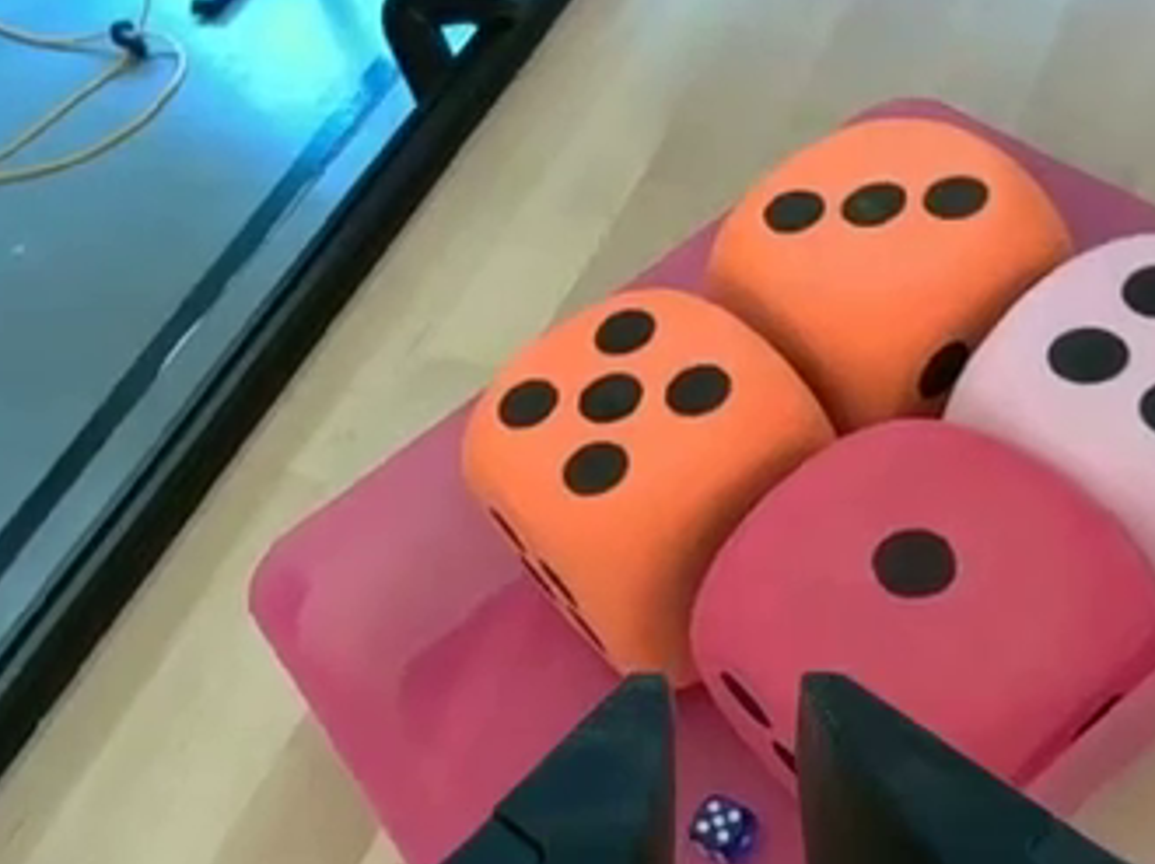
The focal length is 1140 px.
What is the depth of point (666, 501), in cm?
28.3
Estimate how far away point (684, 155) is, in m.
0.51
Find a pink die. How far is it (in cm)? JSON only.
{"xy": [929, 571], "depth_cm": 24.9}
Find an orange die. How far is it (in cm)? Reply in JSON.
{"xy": [897, 232], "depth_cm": 30.8}
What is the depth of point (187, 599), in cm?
42.5
